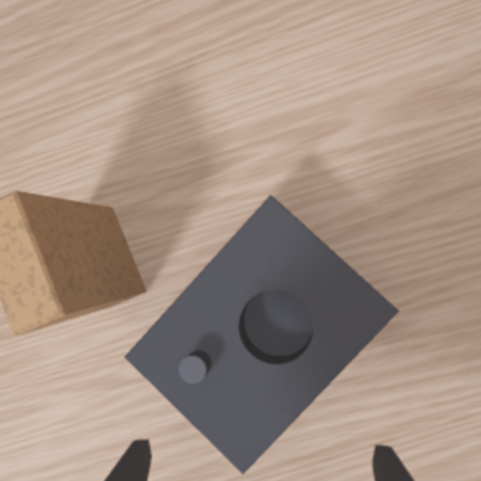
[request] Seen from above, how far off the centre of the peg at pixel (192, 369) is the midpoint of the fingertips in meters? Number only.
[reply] 0.026
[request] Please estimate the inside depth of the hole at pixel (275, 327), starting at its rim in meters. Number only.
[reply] 0.012
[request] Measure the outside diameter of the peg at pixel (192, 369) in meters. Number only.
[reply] 0.008
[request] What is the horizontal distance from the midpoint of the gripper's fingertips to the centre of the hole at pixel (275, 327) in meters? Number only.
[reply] 0.023
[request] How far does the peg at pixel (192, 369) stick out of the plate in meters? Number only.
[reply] 0.008
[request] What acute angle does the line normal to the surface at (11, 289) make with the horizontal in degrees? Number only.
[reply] 90
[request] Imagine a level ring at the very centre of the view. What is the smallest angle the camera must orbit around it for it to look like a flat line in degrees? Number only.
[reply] 81
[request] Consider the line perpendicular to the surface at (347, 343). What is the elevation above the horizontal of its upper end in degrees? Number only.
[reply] 90
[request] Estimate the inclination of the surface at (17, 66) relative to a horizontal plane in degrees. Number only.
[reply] 0
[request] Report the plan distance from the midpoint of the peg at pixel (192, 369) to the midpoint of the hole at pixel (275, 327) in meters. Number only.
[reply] 0.027
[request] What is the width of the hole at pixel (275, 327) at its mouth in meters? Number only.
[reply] 0.023
